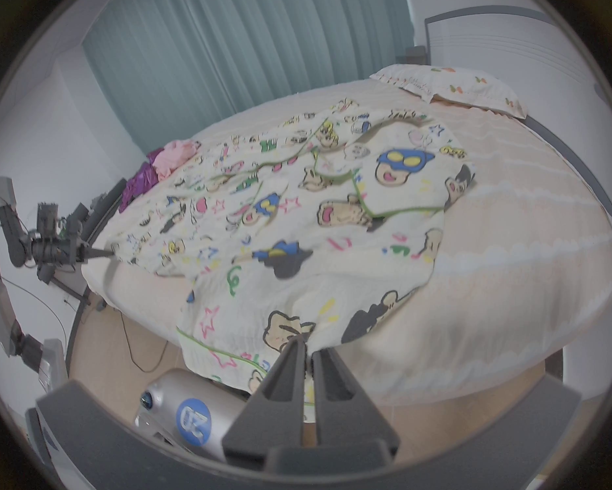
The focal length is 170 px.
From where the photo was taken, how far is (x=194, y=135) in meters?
1.173

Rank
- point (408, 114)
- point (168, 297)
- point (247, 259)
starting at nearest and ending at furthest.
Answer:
1. point (247, 259)
2. point (168, 297)
3. point (408, 114)

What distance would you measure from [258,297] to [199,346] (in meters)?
0.071

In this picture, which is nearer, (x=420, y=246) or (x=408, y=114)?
(x=420, y=246)

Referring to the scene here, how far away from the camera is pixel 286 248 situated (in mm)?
127

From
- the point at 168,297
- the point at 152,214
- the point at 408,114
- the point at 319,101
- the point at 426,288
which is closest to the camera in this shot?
the point at 426,288

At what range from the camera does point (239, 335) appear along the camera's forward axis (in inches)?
3.89

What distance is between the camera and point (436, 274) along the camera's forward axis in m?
0.096

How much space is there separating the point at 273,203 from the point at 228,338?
0.452 feet

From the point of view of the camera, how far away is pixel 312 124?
0.300 meters

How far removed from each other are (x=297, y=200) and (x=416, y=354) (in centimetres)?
16.5

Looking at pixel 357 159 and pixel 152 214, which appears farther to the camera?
pixel 152 214

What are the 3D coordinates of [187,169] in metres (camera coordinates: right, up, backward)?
(-0.341, 0.219, -0.404)

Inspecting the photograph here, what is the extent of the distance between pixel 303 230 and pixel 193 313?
4.39 inches

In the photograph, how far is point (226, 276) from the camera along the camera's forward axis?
4.53 inches

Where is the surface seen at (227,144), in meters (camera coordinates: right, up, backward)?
(-0.209, 0.270, -0.391)

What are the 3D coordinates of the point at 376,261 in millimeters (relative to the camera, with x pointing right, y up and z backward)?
(44, -10, -102)

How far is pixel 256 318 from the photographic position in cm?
9.8

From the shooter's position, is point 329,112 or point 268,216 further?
point 329,112

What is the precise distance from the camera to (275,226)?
15.1 centimetres

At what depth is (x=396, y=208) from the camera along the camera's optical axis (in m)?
0.121

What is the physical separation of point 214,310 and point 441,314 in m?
0.153
